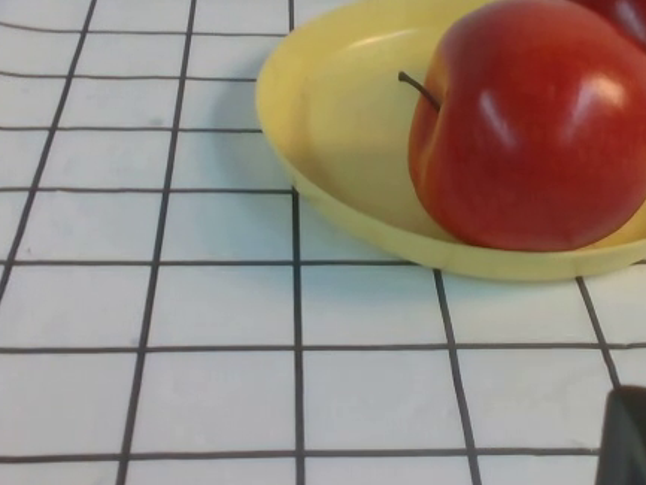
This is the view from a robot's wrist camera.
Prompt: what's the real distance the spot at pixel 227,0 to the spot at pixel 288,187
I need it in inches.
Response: 6.0 in

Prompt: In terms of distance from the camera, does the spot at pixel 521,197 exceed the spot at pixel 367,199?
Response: No

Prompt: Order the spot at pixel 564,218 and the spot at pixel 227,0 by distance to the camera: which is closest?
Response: The spot at pixel 564,218

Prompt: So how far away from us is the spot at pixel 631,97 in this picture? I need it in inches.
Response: 10.3 in

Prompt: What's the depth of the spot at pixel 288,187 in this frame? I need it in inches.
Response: 13.2 in

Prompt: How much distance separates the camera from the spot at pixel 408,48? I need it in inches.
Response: 16.0 in

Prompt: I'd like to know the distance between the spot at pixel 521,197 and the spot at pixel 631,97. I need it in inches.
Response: 1.6 in

